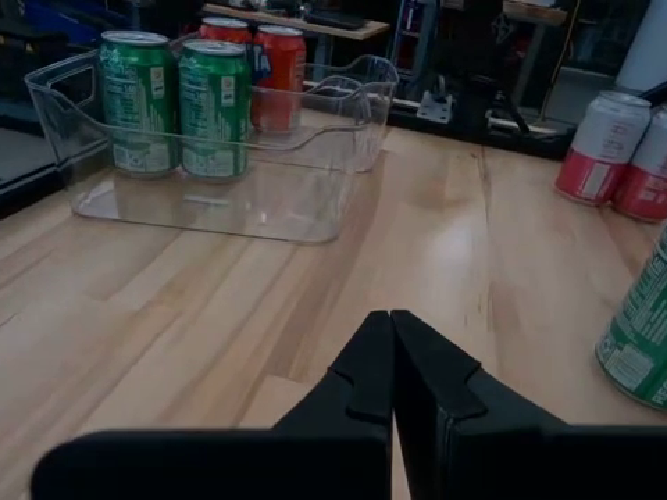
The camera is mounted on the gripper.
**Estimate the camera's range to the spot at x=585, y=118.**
Estimated at 20.4 inches.

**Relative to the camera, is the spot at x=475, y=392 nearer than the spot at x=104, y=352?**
yep

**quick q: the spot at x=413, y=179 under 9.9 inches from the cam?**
nope

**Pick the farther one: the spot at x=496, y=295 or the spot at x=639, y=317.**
I'd go with the spot at x=496, y=295.

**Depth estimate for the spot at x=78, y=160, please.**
Somewhere near 14.0 inches.

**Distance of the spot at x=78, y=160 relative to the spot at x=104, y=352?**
They're about 6.8 inches apart.

